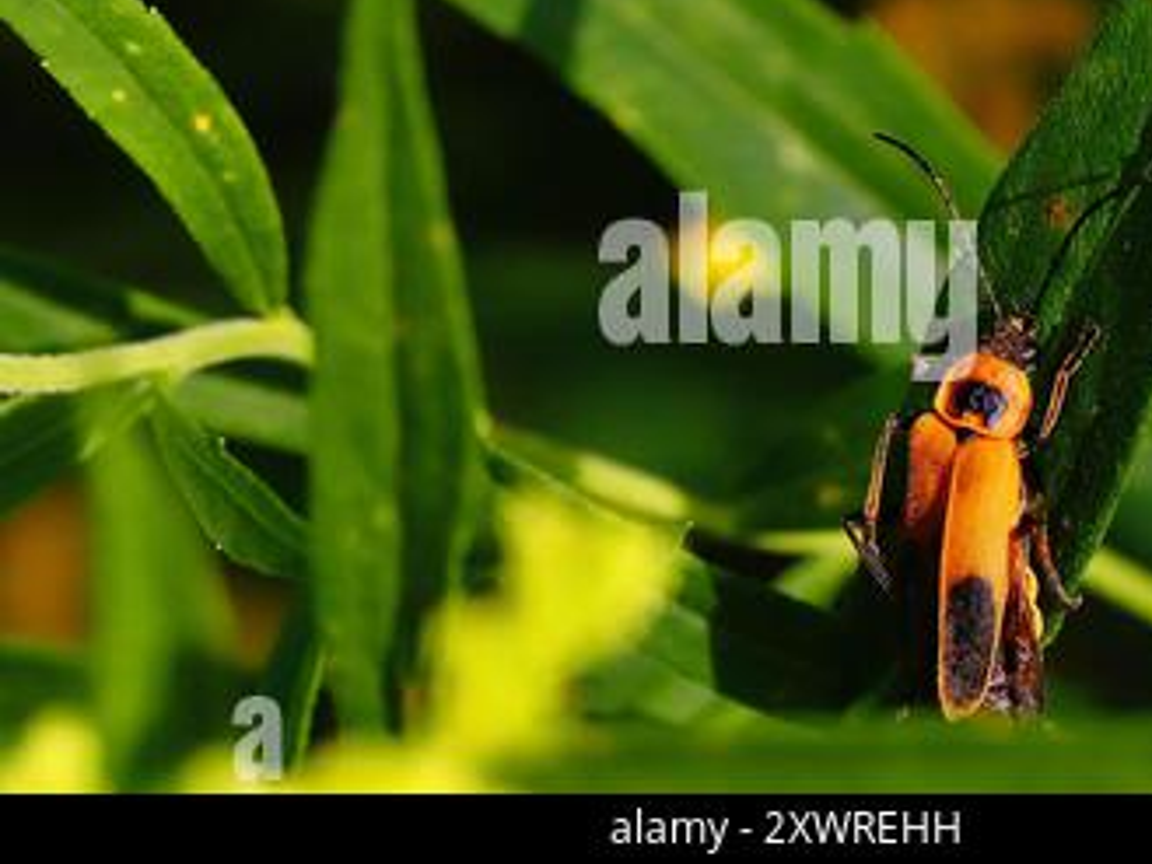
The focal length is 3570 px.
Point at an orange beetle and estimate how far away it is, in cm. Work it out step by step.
Position in the image: (978, 508)
Edge pixels: (936, 173), (957, 718)
Span in pixels = √((957 − 936)² + (718 − 173)²) = 545 px
Actual span ≈ 1.7 cm
Distance = focal length × actual span ÷ span in pixels = 3570 × 1.7 ÷ 545 = 11.1 cm
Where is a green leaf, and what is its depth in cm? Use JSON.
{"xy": [386, 358], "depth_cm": 9.4}
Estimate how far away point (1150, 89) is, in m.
0.106
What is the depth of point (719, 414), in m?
0.164
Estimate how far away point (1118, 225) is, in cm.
10.5
